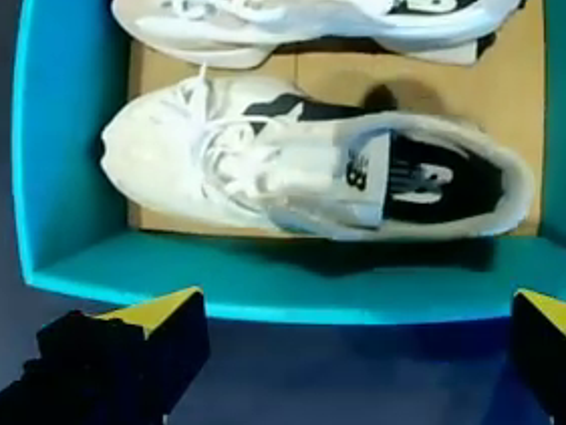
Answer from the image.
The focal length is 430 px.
distance the surface at (317, 135) and the surface at (446, 47)
A rough figure will do. Close to 13 cm.
What's the depth to the surface at (317, 135)? A rough figure will do. Maybe 23 cm.
When you look at this picture and think about how far things are from the camera, which would you say is nearer, the surface at (99, 274) or the surface at (426, 83)? It looks like the surface at (99, 274) is nearer.
